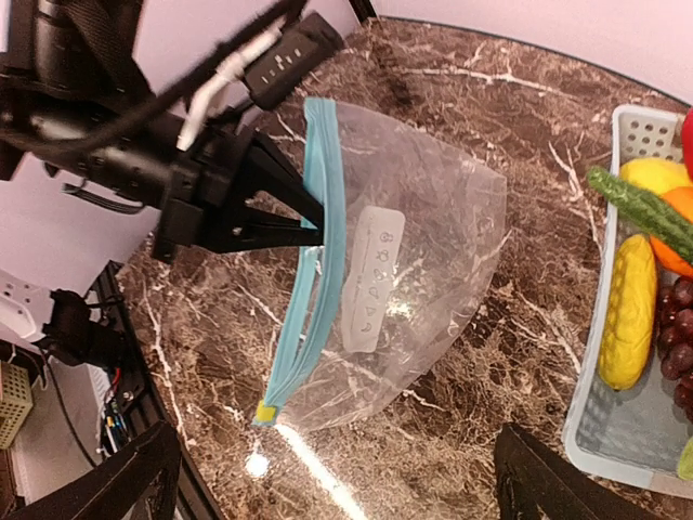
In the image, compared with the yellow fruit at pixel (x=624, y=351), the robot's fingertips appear lower.
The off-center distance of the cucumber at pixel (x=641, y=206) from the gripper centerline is 20.6cm to the right.
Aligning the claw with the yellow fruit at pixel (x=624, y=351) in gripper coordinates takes 20.4cm to the right and 5.8cm down.
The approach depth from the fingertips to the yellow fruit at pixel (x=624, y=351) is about 9.4cm.
